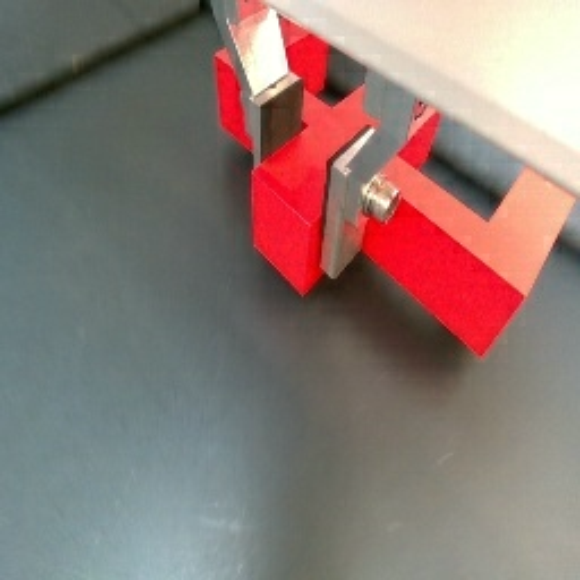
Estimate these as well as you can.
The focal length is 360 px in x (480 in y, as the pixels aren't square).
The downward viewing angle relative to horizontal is 52°.
